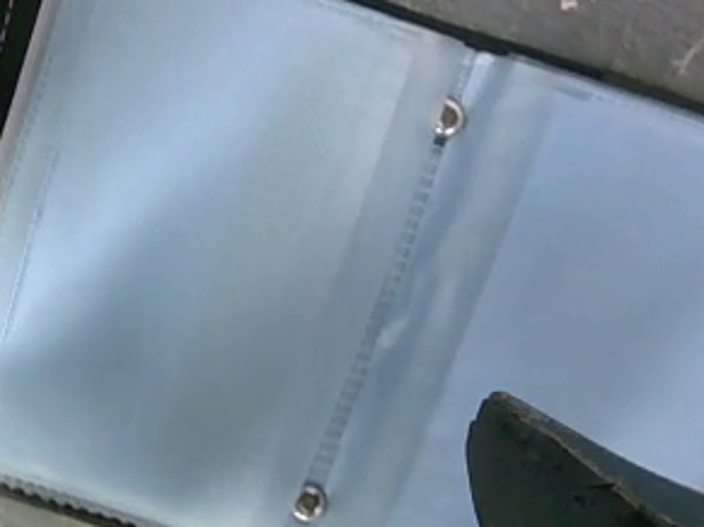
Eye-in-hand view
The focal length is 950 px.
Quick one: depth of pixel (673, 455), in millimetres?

177 millimetres

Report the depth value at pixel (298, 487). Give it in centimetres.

16.7 centimetres

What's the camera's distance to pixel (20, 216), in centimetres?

15.5 centimetres

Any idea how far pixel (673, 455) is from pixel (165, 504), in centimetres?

9.1 centimetres

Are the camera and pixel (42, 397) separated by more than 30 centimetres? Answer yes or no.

no

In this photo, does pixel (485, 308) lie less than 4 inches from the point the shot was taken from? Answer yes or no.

no

